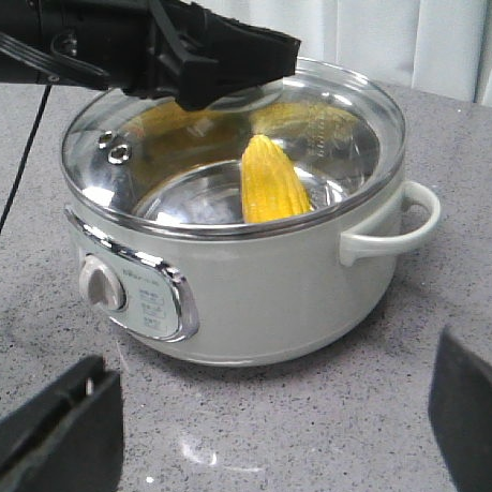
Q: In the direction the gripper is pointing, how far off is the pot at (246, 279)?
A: The forward offset of the pot at (246, 279) from the gripper's fingertips along the approach axis is 7.1 inches.
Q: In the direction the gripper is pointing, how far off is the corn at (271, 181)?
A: The forward offset of the corn at (271, 181) from the gripper's fingertips along the approach axis is 11.5 inches.
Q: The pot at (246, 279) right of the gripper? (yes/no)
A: No
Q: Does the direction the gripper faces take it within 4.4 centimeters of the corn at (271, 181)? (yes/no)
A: Yes
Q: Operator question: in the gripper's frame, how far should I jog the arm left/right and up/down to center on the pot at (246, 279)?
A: The in-plane displacement from the gripper axis to the pot at (246, 279) amounts to 0.5 inches to the left and 2.1 inches down.
